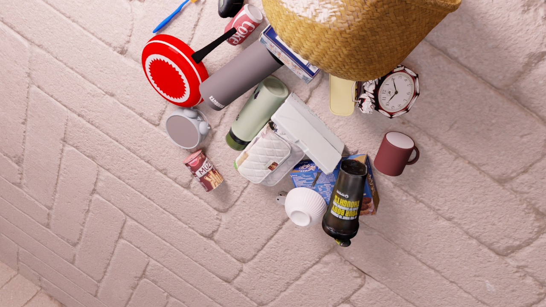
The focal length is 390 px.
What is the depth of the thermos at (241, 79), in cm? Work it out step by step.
Edges: (204, 101), (270, 52)
Physical size across the view ~ 19.6 cm
Size in pixels = sqrt((270 - 204)**2 + (101 - 52)**2) = 82 px
Depth = focal length * physical size / size in pixels = 390 * 19.6 / 82 = 93.2 cm
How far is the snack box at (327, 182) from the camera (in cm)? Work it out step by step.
Edges: (293, 184), (375, 184)
Physical size across the view ~ 22.2 cm
Size in pixels = 375 - 293 = 82 px
Depth = focal length * physical size / size in pixels = 390 * 22.2 / 82 = 105.6 cm
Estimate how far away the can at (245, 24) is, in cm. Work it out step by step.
Edges: (258, 8), (227, 41)
Physical size across the view ~ 10.6 cm
Size in pixels = sqrt((258 - 227)**2 + (41 - 8)**2) = 45 px
Depth = focal length * physical size / size in pixels = 390 * 10.6 / 45 = 91.9 cm
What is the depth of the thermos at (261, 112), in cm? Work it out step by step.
Edges: (280, 80), (228, 146)
Physical size across the view ~ 22.2 cm
Size in pixels = sqrt((280 - 228)**2 + (146 - 80)**2) = 84 px
Depth = focal length * physical size / size in pixels = 390 * 22.2 / 84 = 103.1 cm
